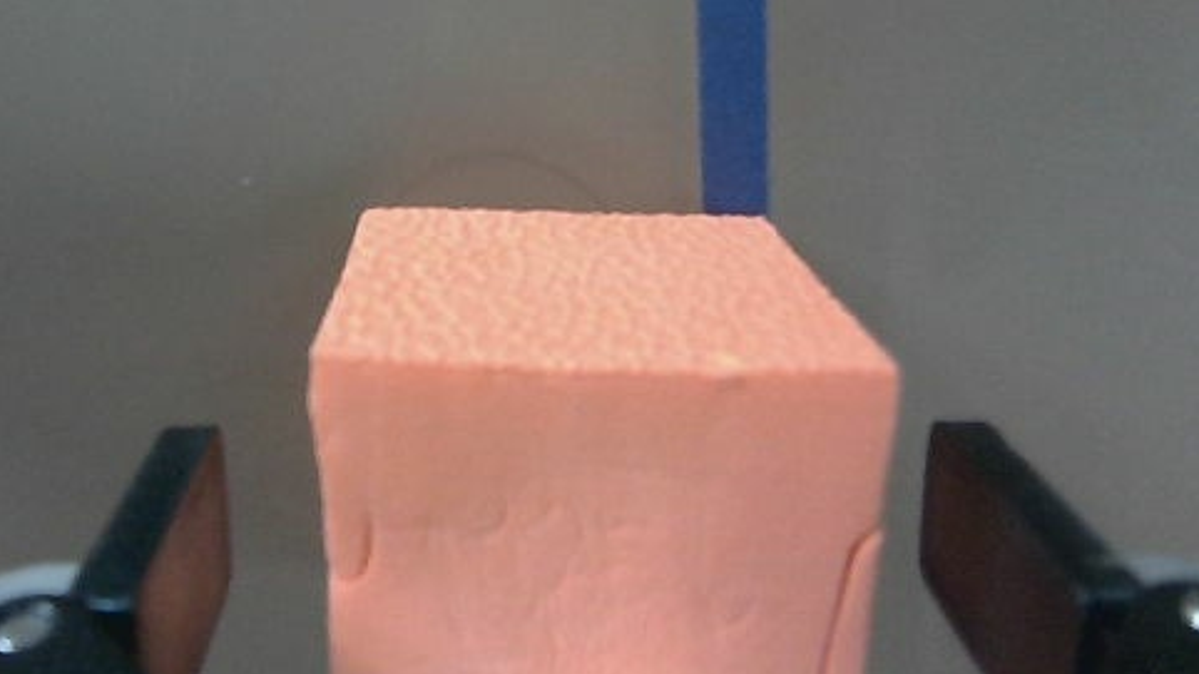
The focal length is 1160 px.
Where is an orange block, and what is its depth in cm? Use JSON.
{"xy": [603, 431], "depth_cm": 11.4}
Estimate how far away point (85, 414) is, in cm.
17.9
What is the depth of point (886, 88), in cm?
16.9
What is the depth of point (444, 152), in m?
0.170
